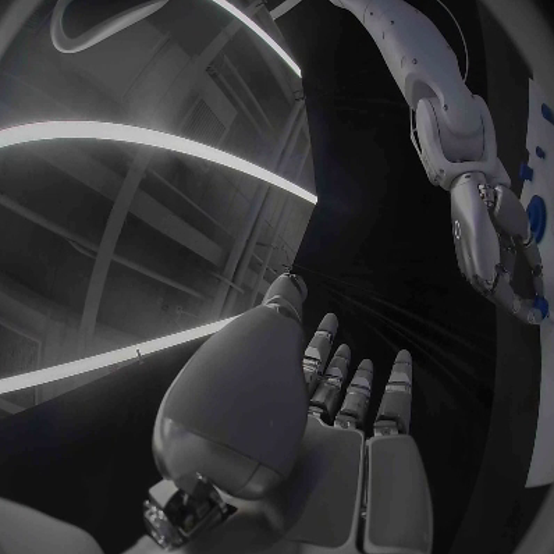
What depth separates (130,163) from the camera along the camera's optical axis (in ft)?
5.339

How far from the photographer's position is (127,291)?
197.5cm

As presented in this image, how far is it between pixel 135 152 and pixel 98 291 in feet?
4.428

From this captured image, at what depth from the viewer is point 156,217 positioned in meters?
1.945

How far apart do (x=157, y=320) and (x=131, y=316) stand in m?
0.380

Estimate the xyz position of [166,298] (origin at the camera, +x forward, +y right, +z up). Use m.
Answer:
(2.310, -1.511, -0.215)

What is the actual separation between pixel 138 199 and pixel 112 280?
885mm

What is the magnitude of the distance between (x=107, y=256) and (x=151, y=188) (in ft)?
2.726

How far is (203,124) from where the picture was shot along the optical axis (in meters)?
2.196

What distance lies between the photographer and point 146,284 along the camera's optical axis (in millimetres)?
2131

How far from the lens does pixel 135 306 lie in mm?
2081

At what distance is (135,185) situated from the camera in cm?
170.6

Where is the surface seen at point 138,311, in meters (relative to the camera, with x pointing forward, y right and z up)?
(2.113, -1.862, -0.336)

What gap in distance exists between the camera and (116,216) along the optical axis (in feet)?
5.317

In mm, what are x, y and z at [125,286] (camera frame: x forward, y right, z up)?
(1953, -1926, -53)

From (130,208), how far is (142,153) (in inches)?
20.65

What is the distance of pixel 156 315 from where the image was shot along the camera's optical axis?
227.0 centimetres
